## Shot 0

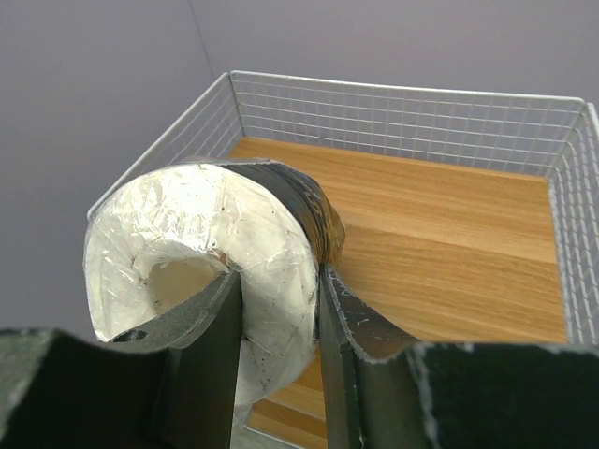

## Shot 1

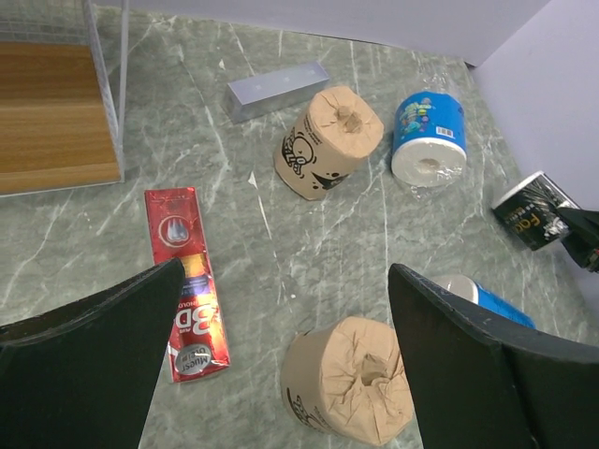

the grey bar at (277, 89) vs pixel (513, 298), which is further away Pixel (513, 298).
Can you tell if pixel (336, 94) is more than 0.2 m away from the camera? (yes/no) Yes.
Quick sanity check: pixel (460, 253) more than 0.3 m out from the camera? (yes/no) Yes.
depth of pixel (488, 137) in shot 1 0.767 m.
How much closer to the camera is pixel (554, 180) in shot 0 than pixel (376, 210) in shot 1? 0.269 m.
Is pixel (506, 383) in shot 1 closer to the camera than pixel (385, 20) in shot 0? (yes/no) Yes.
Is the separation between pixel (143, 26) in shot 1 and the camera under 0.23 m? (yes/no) No.
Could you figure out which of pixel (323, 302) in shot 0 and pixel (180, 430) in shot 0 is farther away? Pixel (323, 302) in shot 0.
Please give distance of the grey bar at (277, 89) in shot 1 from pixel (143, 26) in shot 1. 0.211 m.
